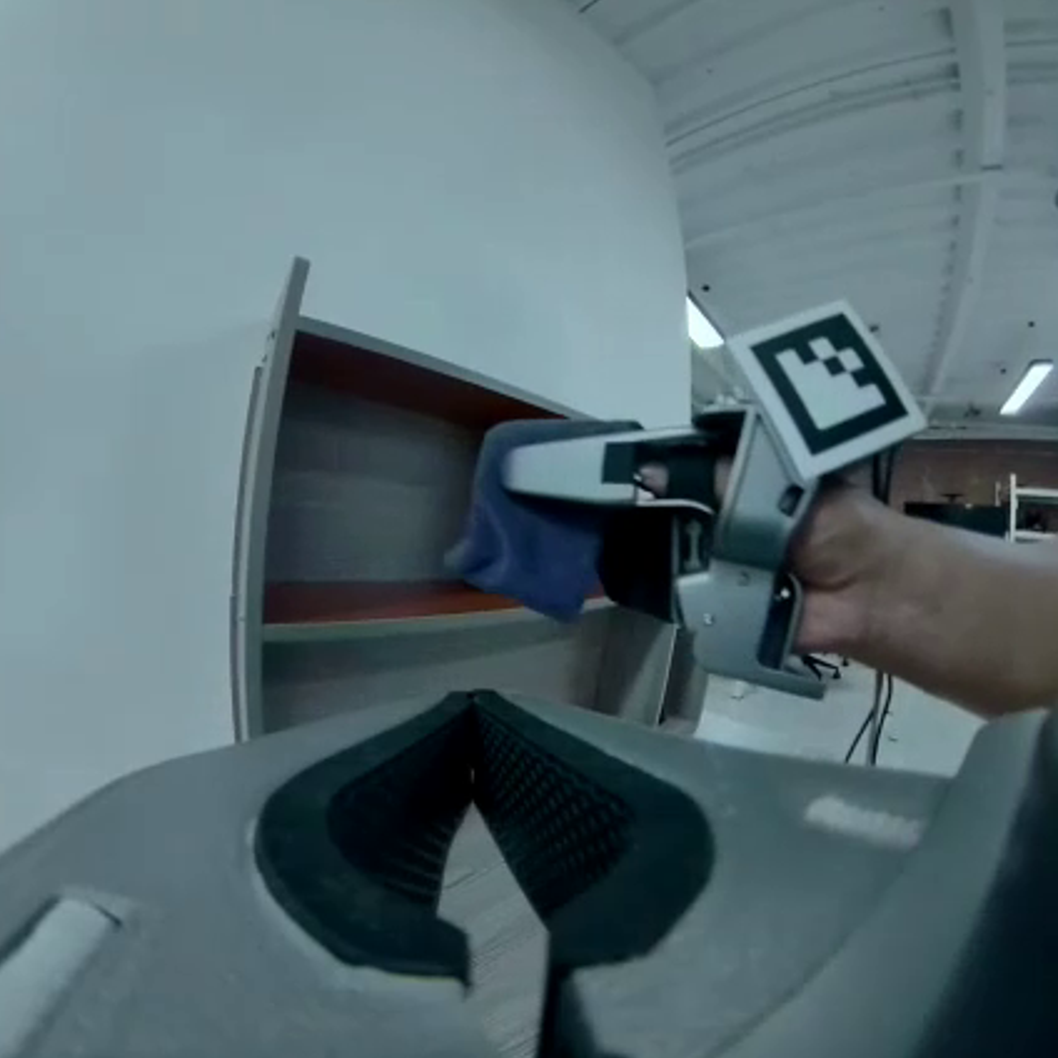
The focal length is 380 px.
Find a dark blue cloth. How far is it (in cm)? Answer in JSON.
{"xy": [530, 552], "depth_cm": 18.9}
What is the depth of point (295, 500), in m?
0.361
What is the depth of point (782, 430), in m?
0.117
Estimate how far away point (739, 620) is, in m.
0.138
